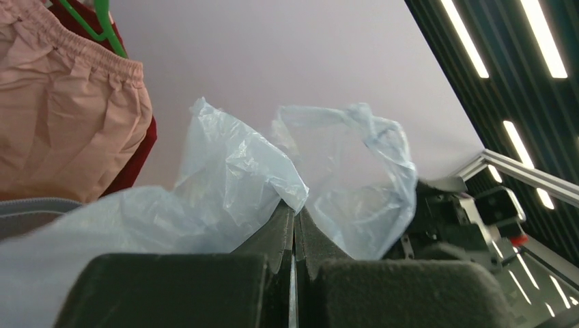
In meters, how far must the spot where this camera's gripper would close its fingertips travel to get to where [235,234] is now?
0.036

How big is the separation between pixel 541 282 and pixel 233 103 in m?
4.724

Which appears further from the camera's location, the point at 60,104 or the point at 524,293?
the point at 524,293

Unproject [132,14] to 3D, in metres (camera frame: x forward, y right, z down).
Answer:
(0.682, -0.381, -0.356)

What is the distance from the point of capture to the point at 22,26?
1.251 ft

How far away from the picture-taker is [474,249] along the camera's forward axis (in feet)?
1.106

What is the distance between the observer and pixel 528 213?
11.747 ft

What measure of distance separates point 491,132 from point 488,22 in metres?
1.382

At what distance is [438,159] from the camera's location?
2.800ft

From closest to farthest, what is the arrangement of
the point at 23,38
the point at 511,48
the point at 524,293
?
the point at 23,38 → the point at 511,48 → the point at 524,293

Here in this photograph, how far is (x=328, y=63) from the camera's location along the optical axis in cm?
74.6

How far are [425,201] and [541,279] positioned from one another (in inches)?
185.63

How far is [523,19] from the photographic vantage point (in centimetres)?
187.0

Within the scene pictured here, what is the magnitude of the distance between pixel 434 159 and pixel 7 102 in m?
0.927

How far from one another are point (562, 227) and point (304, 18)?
381.5cm

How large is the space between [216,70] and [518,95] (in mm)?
2582

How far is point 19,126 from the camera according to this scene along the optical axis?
434mm

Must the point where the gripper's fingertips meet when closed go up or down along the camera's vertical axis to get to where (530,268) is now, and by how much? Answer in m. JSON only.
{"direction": "down", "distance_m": 1.341}

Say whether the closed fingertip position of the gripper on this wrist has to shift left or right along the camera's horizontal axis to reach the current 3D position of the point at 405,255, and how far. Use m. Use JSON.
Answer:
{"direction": "right", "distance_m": 0.131}

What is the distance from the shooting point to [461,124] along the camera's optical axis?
82.5 centimetres

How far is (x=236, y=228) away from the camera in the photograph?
0.513 feet

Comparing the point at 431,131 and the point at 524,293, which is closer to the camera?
the point at 431,131

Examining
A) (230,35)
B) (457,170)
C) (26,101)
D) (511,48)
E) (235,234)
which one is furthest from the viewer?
(511,48)

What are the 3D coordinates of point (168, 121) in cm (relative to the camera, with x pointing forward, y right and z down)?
(76.8, -33.1, -11.8)

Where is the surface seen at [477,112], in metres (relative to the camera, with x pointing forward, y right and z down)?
(3.130, 1.959, -0.585)

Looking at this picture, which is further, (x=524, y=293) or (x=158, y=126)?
(x=524, y=293)

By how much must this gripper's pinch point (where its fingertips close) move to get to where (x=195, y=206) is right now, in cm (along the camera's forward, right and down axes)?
(1.0, -5.3, 0.3)
